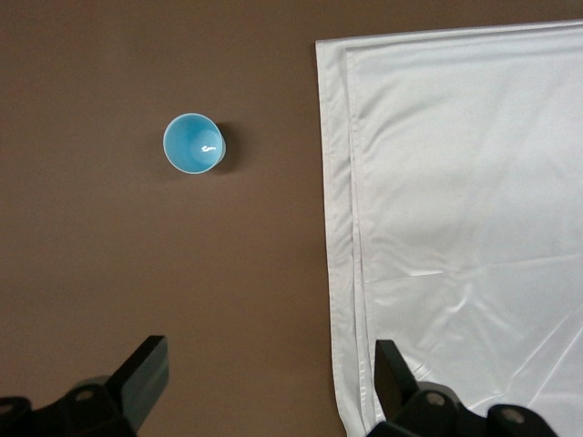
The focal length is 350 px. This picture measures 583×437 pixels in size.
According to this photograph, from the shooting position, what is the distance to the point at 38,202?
537 mm

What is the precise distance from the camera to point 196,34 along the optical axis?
507 millimetres

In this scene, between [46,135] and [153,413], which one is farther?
[153,413]

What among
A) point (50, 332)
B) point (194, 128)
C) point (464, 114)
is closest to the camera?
point (194, 128)

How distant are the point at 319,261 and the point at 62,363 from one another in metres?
0.45

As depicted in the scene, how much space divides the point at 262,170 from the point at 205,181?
0.09 meters

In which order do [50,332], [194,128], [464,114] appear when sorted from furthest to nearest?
[50,332] > [464,114] > [194,128]

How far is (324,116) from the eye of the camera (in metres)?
0.53

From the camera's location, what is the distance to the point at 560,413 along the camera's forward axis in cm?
60.4

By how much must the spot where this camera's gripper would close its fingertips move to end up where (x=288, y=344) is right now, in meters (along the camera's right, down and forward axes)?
(0.000, 0.138, 0.414)

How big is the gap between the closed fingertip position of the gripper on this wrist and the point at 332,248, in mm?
398

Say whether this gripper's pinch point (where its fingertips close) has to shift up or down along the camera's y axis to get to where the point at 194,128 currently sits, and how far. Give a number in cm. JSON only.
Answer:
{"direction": "up", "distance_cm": 19.3}

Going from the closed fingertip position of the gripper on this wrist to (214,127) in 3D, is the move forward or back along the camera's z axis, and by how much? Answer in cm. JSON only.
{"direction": "forward", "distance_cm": 30.8}

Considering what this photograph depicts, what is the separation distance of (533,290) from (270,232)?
439 millimetres

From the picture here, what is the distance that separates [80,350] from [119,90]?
419 millimetres

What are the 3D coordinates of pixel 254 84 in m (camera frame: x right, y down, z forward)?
(-0.059, -0.204, 0.519)

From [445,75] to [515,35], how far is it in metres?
0.11

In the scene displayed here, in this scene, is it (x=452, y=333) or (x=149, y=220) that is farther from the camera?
(x=452, y=333)

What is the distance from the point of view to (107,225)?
0.54 meters

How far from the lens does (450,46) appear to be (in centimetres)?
51.1

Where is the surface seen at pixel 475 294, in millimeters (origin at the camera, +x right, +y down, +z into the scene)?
(295, 117, 571)

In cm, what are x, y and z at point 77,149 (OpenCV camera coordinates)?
(-32.6, -11.0, 52.7)

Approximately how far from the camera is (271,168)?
1.762 feet

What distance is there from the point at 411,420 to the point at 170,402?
23.71 inches

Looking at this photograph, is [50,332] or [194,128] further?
[50,332]

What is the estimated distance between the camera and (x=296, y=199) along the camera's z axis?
0.54m

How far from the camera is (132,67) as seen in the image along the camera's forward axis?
1.682 feet
